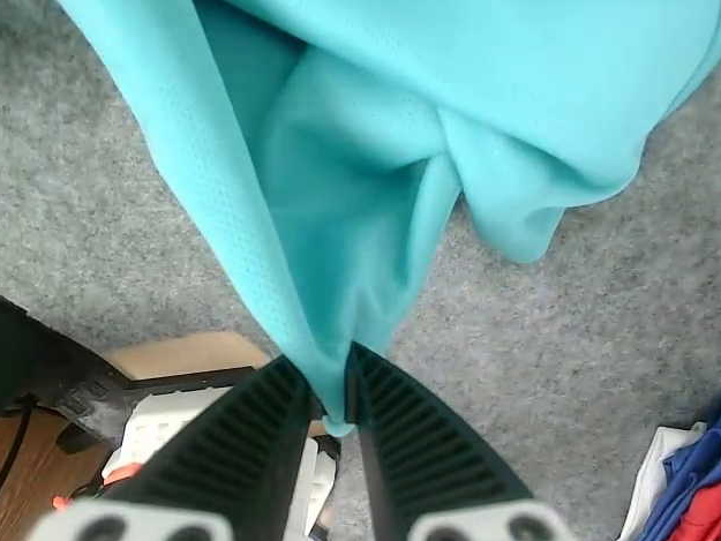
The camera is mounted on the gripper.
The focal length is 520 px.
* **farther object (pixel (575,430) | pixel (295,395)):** Pixel (575,430)
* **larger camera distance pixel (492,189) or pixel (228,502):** Pixel (492,189)
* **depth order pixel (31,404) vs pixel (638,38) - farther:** Pixel (31,404)
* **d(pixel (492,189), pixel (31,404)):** 24.5 cm
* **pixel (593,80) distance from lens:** 14.9 cm
